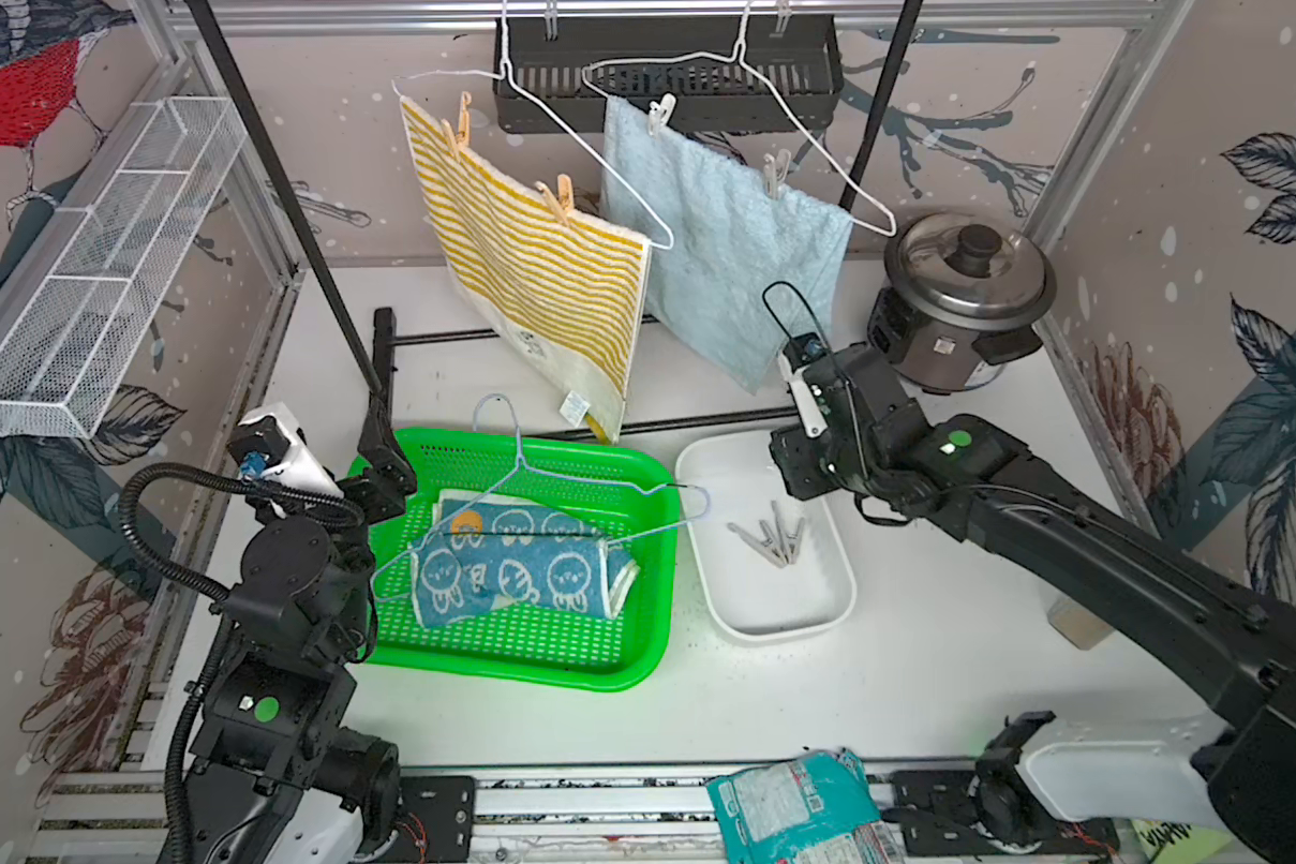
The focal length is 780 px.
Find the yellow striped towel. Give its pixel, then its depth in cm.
(565, 286), 85.7 cm
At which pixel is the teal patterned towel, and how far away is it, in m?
(481, 554), 0.880 m
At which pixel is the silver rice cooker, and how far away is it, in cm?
(962, 297), 94.5 cm
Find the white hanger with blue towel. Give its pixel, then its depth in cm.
(736, 55), 72.4 cm
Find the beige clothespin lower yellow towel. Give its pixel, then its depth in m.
(562, 202), 0.750 m
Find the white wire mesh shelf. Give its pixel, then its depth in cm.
(44, 368), 71.5 cm
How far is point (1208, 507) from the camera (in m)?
0.889
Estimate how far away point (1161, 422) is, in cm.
96.3
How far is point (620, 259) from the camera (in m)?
0.767
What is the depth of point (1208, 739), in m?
0.494
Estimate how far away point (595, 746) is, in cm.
78.8
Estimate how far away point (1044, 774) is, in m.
0.618
